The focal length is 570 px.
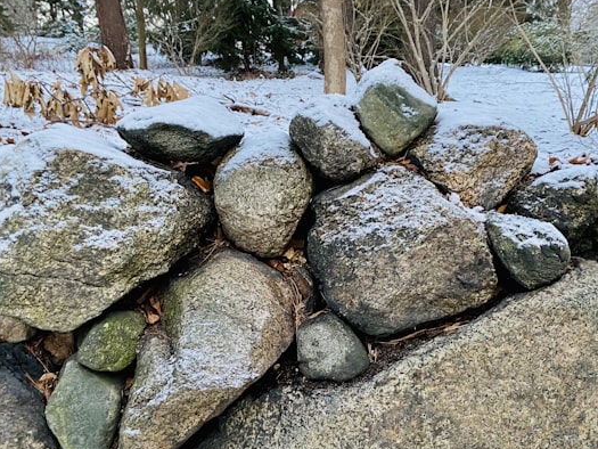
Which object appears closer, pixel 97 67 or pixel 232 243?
pixel 232 243

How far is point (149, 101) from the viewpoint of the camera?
165 inches

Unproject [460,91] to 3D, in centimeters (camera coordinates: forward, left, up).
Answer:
(914, -259, 209)

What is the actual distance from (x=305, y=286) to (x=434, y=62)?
4545 mm

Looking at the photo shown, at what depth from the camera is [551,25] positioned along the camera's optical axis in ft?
21.7

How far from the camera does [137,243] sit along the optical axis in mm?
2693

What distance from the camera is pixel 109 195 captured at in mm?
2718

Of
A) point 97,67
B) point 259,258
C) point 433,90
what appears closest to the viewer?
point 259,258

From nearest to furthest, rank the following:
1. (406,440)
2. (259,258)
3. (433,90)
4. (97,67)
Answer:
(406,440) < (259,258) < (97,67) < (433,90)

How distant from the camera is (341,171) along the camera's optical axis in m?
2.86

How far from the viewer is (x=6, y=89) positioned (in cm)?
419

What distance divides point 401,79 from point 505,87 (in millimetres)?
6925

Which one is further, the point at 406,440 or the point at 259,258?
the point at 259,258

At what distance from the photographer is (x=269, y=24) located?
12676 millimetres

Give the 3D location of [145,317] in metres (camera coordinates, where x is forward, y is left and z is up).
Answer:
(2.79, 0.73, -0.45)

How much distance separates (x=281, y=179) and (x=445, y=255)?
0.87 m

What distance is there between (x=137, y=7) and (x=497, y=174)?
1123cm

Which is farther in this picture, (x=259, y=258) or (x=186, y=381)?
(x=259, y=258)

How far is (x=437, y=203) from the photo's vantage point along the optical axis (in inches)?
108

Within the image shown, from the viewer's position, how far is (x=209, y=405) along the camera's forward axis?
8.18 ft

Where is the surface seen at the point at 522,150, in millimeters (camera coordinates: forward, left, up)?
(2935, -1166, 378)

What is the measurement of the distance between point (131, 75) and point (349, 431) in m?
8.09

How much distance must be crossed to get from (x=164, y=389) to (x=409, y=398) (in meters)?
1.07
